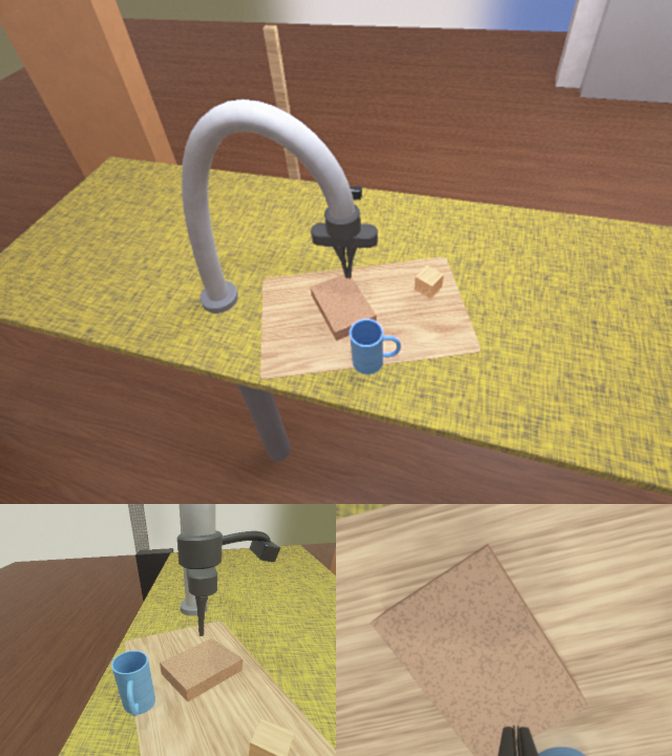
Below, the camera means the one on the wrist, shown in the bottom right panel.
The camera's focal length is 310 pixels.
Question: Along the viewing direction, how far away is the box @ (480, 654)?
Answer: Its depth is about 23.4 centimeters.

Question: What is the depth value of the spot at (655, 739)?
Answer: It's about 30.5 centimeters away.

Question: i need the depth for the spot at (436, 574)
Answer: It's roughly 24.7 centimeters from the lens.

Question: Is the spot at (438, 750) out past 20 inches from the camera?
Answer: No

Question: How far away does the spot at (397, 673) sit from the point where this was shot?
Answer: The camera is 27.5 centimeters from the spot at (397, 673).

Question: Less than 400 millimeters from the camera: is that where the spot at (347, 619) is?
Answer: Yes

